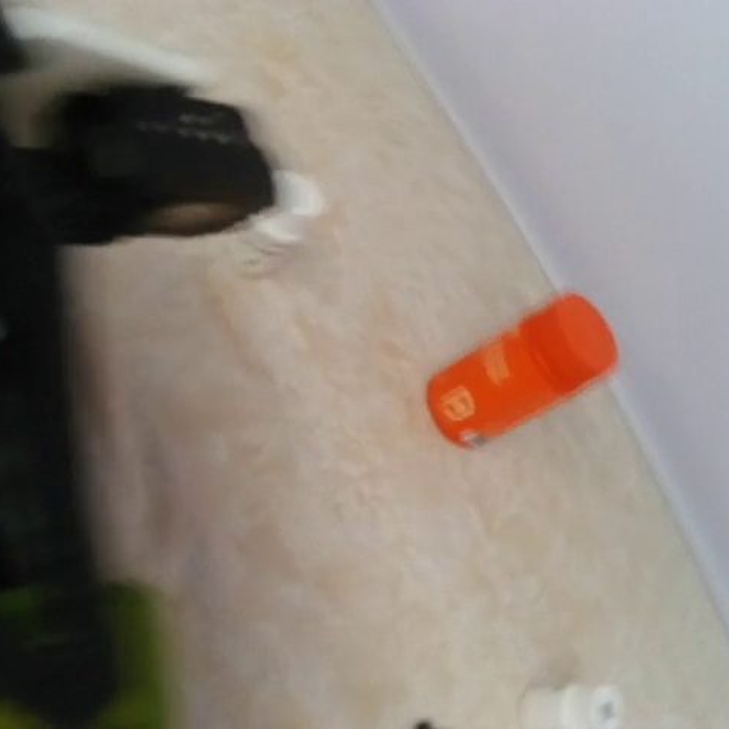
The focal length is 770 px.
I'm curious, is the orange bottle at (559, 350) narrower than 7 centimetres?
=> yes
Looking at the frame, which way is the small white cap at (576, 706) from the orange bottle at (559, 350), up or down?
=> down
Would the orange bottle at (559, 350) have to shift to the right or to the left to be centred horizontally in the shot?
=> left
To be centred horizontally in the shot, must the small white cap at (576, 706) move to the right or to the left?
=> left
